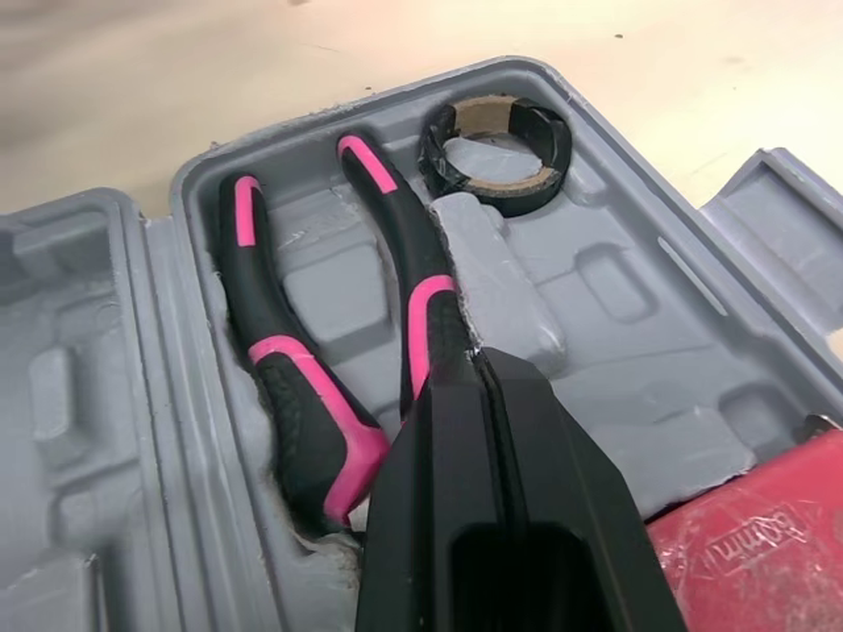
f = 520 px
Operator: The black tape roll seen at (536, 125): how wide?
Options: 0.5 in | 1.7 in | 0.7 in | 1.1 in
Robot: 1.7 in
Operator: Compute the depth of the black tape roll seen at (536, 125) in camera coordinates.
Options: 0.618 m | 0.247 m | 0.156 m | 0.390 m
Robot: 0.156 m
